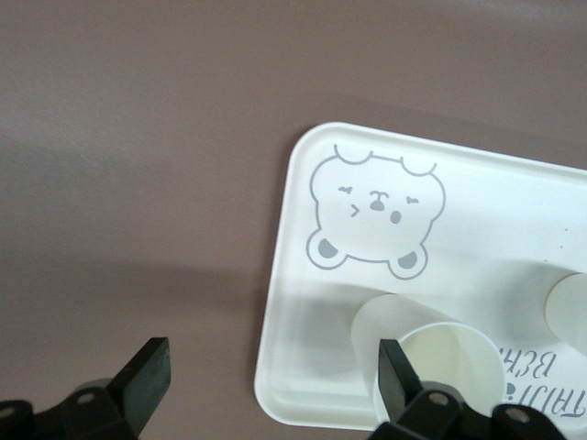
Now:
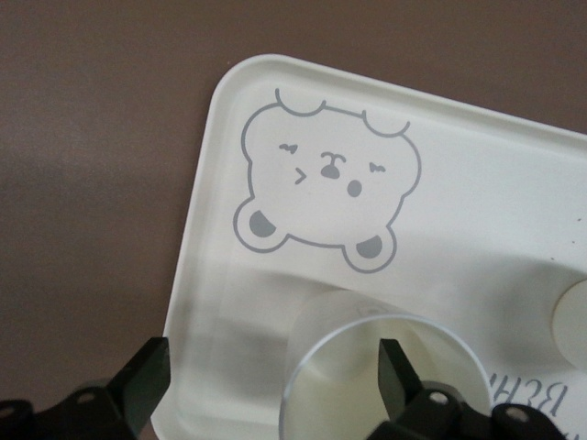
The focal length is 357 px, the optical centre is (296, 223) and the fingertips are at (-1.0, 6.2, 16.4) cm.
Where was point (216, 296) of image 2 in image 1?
[296, 304]
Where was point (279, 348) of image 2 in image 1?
[344, 338]
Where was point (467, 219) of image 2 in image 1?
[480, 235]
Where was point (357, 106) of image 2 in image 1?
[396, 154]
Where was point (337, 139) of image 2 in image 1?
[382, 180]
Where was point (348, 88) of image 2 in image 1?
[389, 142]
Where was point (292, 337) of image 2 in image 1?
[355, 331]
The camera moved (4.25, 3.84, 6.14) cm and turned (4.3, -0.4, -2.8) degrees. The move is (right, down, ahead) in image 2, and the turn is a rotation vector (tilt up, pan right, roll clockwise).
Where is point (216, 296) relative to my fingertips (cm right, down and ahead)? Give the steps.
Match in image 1: (296, 304)
Lens distortion: small
With the camera's turn undone = (296, 304) rotated by (-4.3, 0.4, 2.8) degrees = (294, 333)
Disparity in x = 294 − 216 = 78 px
Pixels from centre = 294 − 296 = -2 px
Depth = (focal length × move right − pixels from centre × move ahead) ÷ disparity = (357 × 4.25 − (-2) × 6.14) ÷ 78 = (1517.25 − (-12.28)) ÷ 78 = 1529.53 ÷ 78 = 19.6 cm
Right of the camera = (x − centre x) × depth ÷ focal length = (216 − 296) × 19.6 ÷ 357 = -4.4 cm
Down from the camera = (y − centre y) × depth ÷ focal length = (296 − 223) × 19.6 ÷ 357 = 4.0 cm
From the fingertips = (right, down, depth) − fingertips = (-4.4, 4.0, 19.6) − (-1.0, 6.2, 16.4) = (-3.4, -2.2, 3.2) cm
Between the fingers? no
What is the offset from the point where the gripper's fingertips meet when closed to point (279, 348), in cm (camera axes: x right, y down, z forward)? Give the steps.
Match in image 1: (344, 338)
Lens distortion: small
With the camera's turn undone = (344, 338) rotated by (-4.3, 0.4, 2.8) degrees = (341, 371)
Disparity in x = 341 − 279 = 62 px
Pixels from centre = 341 − 296 = 45 px
Depth = (focal length × move right − pixels from centre × move ahead) ÷ disparity = (357 × 4.25 − 45 × 6.14) ÷ 62 = (1517.25 − 276.3) ÷ 62 = 1240.95 ÷ 62 = 20.0 cm
Right of the camera = (x − centre x) × depth ÷ focal length = (279 − 296) × 20.0 ÷ 357 = -1.0 cm
Down from the camera = (y − centre y) × depth ÷ focal length = (348 − 223) × 20.0 ÷ 357 = 7.0 cm
From the fingertips = (right, down, depth) − fingertips = (-1.0, 7.0, 20.0) − (-1.0, 6.2, 16.4) = (0.0, 0.8, 3.6) cm
Between the fingers? no
